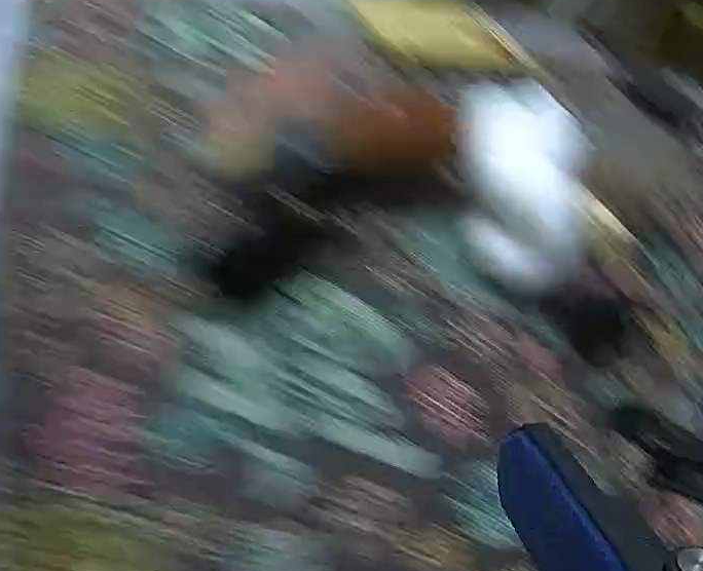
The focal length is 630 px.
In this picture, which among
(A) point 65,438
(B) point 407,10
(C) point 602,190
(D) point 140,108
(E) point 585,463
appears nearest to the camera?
(A) point 65,438

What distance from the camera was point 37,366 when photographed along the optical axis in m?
0.279

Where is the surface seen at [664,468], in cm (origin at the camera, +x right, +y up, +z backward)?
(15.1, -8.7, -26.8)

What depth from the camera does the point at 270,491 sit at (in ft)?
0.917

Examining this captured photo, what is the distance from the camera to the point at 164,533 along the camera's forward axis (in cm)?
24.9

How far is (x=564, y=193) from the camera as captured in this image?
0.399 meters

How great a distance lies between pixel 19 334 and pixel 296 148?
0.644 feet

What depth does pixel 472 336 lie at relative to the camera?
0.386 m

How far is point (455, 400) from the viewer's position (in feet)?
1.147

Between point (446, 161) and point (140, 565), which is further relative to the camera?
point (446, 161)

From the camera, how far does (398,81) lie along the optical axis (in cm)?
58.2

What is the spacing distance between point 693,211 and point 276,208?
0.482 metres

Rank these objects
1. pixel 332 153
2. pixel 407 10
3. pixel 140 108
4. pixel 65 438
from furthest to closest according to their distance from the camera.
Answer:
1. pixel 407 10
2. pixel 140 108
3. pixel 332 153
4. pixel 65 438

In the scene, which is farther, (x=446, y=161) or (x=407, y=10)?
(x=407, y=10)

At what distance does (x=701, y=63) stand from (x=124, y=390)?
2.671 meters

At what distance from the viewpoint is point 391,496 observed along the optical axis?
0.297m

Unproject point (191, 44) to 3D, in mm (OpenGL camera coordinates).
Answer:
(-138, 216, -526)

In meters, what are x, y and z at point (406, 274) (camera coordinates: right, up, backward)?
(0.035, 0.007, -0.404)

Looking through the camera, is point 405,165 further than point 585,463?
Yes

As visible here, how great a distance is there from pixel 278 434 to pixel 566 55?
706mm

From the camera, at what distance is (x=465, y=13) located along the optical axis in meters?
0.719

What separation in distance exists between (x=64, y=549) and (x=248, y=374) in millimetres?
128

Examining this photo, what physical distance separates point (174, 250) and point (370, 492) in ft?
0.579
